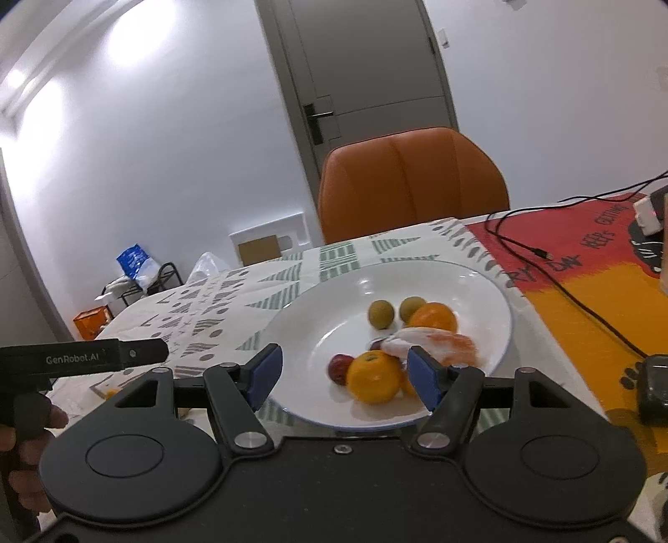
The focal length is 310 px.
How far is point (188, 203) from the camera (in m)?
1.665
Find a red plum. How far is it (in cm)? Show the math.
Location: (339, 366)
Opposite edges: (333, 382), (344, 354)
Apparent size = √((344 − 333)² + (382 − 354)²) = 30 px
Real size ≈ 2.3 cm
Depth = focal length × real size / apparent size = 310 × 2.3 / 30 = 23.8 cm
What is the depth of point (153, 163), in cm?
154.3
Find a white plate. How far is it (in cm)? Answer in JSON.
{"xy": [493, 301], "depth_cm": 22.8}
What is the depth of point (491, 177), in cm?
67.3
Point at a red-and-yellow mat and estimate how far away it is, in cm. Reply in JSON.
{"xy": [593, 301], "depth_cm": 23.2}
